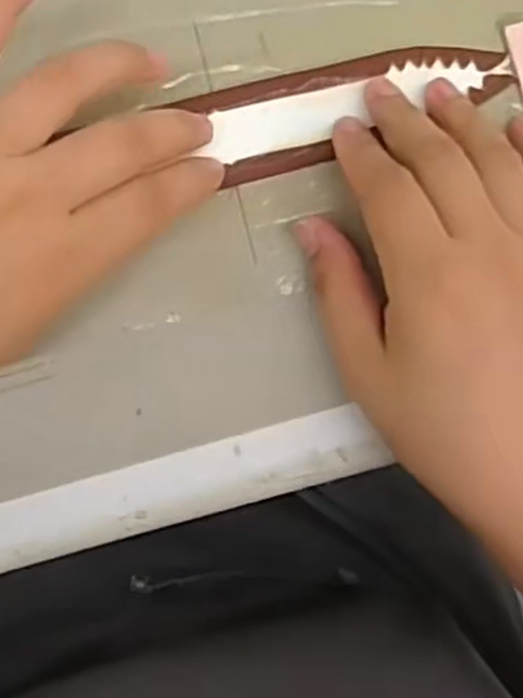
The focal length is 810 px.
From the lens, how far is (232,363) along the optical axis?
0.302 m

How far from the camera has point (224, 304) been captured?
0.301 metres

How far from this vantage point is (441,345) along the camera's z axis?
25.5 centimetres

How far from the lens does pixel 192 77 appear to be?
0.979ft

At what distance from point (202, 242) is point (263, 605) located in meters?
0.143

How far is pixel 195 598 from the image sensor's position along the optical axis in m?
0.337

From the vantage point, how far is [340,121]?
299mm

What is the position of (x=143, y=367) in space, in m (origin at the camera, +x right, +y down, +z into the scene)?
(-0.043, 0.007, 0.298)

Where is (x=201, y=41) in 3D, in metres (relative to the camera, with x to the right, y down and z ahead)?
(-0.023, -0.116, 0.300)

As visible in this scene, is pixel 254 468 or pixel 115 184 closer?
pixel 115 184

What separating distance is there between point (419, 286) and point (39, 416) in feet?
0.476

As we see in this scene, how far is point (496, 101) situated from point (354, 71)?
5.5 centimetres

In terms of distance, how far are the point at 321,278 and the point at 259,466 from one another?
73 mm

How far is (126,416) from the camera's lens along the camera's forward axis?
29.9cm

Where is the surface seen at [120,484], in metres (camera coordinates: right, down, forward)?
(-0.052, 0.049, 0.300)

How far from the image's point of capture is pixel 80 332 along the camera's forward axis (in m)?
0.294

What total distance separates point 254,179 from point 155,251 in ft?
0.150

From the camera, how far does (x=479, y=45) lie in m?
0.308

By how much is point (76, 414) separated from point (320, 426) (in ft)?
0.294

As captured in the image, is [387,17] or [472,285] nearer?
[472,285]

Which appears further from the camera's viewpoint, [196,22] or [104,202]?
[196,22]
